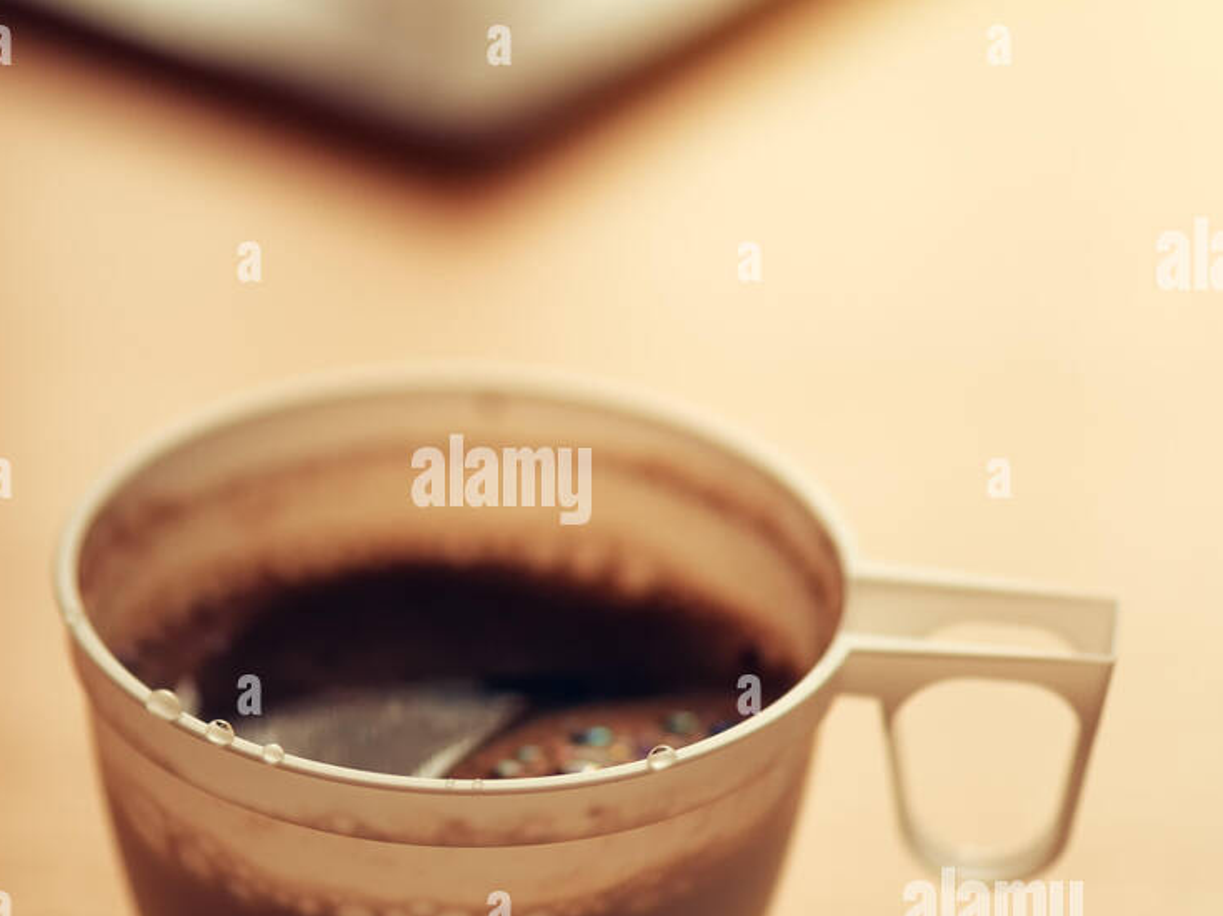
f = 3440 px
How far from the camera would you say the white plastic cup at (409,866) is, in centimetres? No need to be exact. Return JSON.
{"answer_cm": 29}
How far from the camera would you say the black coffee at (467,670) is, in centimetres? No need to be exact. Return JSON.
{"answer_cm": 34}
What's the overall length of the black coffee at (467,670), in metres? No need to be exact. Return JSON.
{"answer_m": 0.07}
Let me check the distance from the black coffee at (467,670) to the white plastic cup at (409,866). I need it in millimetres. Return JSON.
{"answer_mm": 52}
